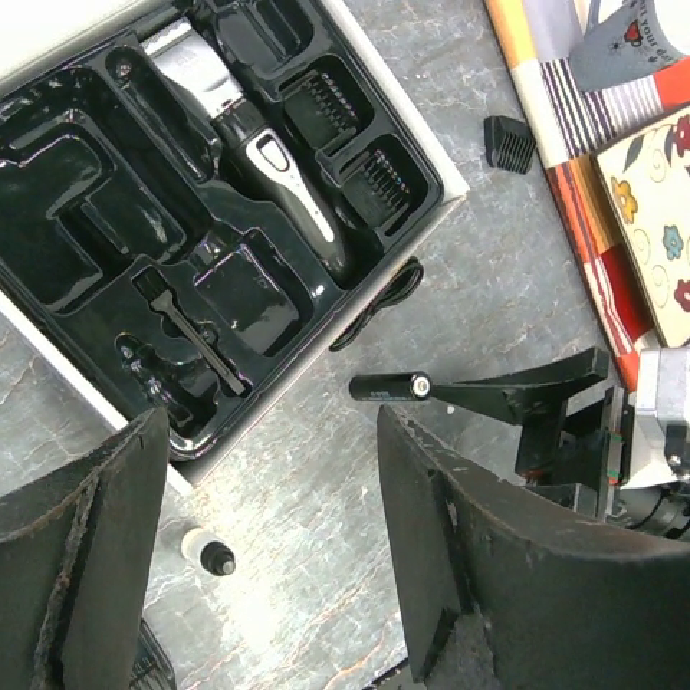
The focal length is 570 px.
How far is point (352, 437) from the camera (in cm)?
39.3
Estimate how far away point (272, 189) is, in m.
0.327
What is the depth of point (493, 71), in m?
0.491
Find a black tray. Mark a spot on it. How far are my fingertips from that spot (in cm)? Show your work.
Where the fingertips would meet: at (272, 417), depth ≈ 14.9 cm
Black tray: at (84, 187), depth ≈ 31.5 cm
Ahead = object depth - fingertip depth = 31.5 - 14.9 = 16.6 cm
Right of the fingertips ≈ -10.8 cm
Down from the fingertips ≈ -10.8 cm
Distance = sqrt(ahead^2 + right^2 + down^2) = sqrt(16.6^2 + (-10.8)^2 + (-10.8)^2) = 22.6 cm
